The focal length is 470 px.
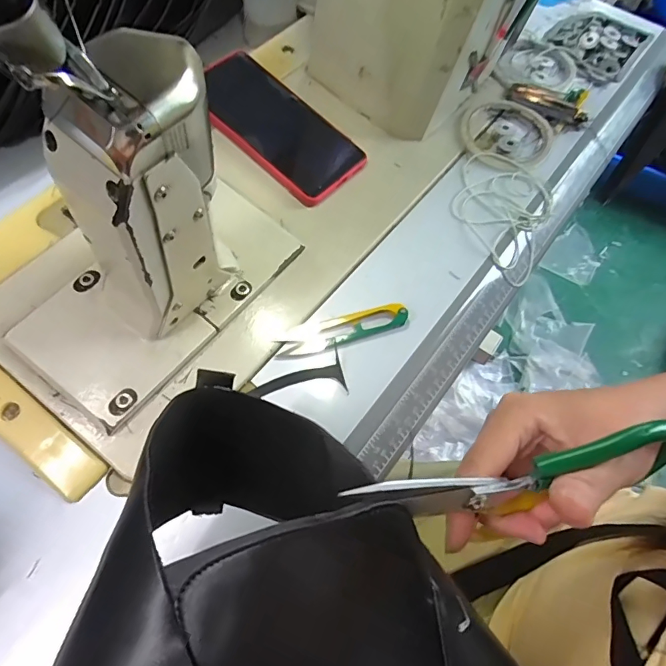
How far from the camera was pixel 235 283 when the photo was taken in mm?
349

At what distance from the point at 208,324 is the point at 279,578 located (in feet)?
0.693

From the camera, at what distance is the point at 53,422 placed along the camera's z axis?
30.4 centimetres

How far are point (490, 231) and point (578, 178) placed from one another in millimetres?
129

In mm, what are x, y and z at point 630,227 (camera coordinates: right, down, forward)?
(890, -315, 1393)

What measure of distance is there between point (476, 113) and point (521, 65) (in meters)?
0.105

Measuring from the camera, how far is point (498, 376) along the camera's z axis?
1166mm

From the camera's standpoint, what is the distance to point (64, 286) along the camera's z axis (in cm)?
32.8

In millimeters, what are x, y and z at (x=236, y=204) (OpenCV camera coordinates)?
(-80, -106, 384)

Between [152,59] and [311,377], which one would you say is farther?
[311,377]

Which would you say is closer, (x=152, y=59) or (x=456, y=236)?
(x=152, y=59)

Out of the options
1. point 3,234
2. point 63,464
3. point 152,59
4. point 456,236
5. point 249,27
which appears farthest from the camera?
point 249,27

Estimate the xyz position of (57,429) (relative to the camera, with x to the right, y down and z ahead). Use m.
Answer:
(-0.179, 0.063, 0.303)

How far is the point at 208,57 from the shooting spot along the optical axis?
1.764 ft

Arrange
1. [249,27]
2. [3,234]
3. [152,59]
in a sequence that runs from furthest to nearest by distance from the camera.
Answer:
1. [249,27]
2. [3,234]
3. [152,59]

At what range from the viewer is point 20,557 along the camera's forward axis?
276 mm

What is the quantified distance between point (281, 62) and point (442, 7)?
0.194 meters

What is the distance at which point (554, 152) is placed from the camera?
17.80 inches

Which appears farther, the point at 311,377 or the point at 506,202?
the point at 506,202

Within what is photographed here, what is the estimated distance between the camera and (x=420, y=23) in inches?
13.84

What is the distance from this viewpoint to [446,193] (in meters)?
0.432

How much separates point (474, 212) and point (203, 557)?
36.0 centimetres

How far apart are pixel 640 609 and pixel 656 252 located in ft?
4.603
